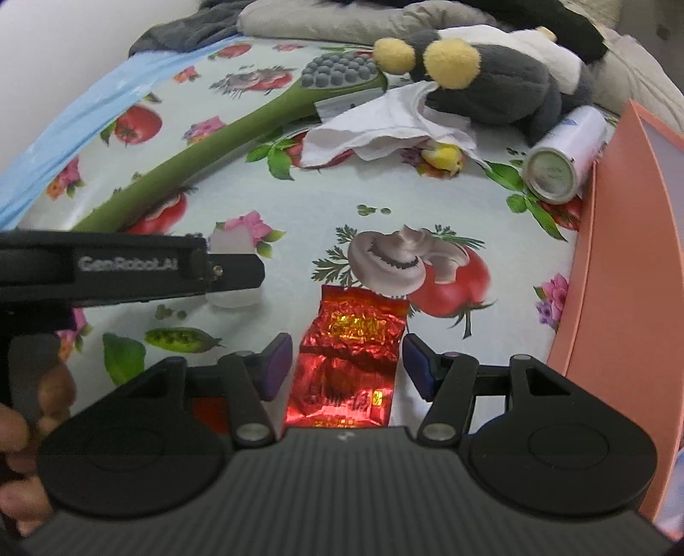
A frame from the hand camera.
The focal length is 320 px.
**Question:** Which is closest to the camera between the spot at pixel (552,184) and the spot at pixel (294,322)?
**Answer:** The spot at pixel (294,322) is closer to the camera.

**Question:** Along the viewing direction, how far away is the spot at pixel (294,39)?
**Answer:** Close to 0.485m.

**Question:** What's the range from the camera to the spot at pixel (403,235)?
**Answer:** Depth: 0.233m.

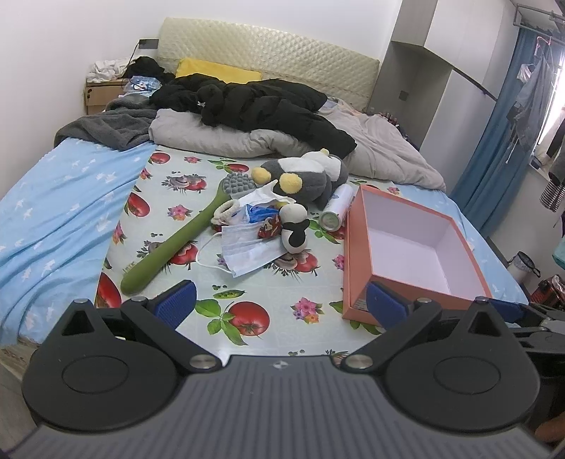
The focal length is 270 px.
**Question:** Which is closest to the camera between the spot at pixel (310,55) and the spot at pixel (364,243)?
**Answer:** The spot at pixel (364,243) is closer to the camera.

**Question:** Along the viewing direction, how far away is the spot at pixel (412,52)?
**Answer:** Close to 1.774m.

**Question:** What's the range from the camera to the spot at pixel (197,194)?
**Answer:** Depth: 0.654m.

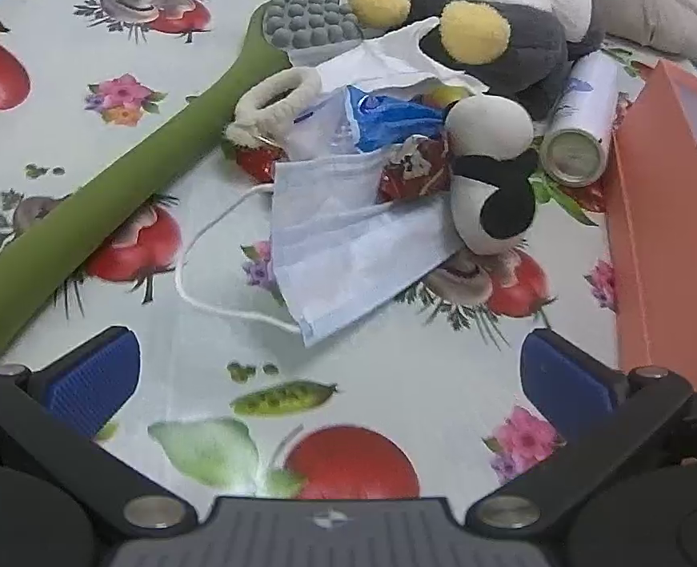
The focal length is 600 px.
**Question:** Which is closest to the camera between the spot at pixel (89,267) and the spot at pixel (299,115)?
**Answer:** The spot at pixel (89,267) is closer to the camera.

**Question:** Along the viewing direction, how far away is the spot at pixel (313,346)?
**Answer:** Close to 0.328m.

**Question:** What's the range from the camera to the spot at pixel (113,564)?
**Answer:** Depth: 0.052m.

